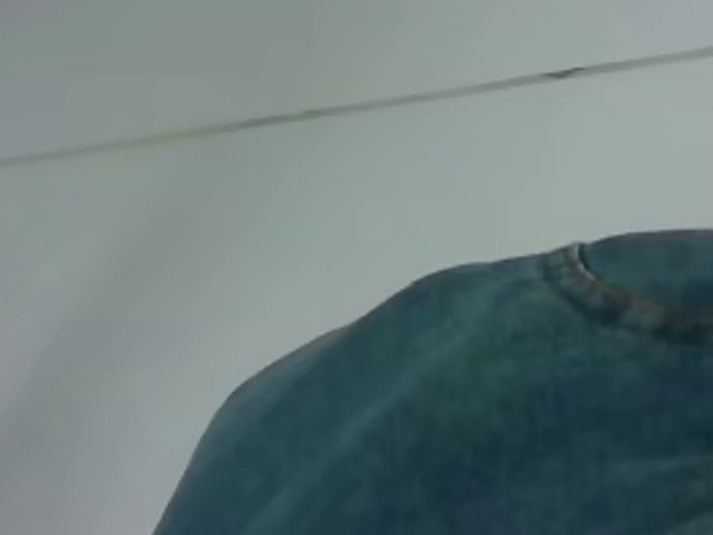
how far is the surface at x=455, y=133 from the surface at x=595, y=214 in real life
(a) 0.039 metres
(b) 0.085 metres
b
In this photo, does the surface at x=495, y=201 lie less than 0.22 metres from the point the shot was taken from?
(a) No
(b) Yes
a
What's the camera depth reading for the surface at x=455, y=133?
(a) 0.345 metres
(b) 0.573 metres
b
Camera distance of the surface at x=93, y=63?
(a) 1.609 metres
(b) 0.775 metres
b
In this picture, how far from the camera is the surface at x=9, y=166?
(a) 0.425 metres
(b) 0.742 metres
b
Out of the surface at x=425, y=174 and the surface at x=333, y=358, which one is the farther away?
(a) the surface at x=425, y=174
(b) the surface at x=333, y=358
a
Please report the distance between the lens and the surface at x=595, y=214.
(a) 0.503 metres
(b) 0.322 metres
(c) 0.785 metres
(d) 1.226 metres
a
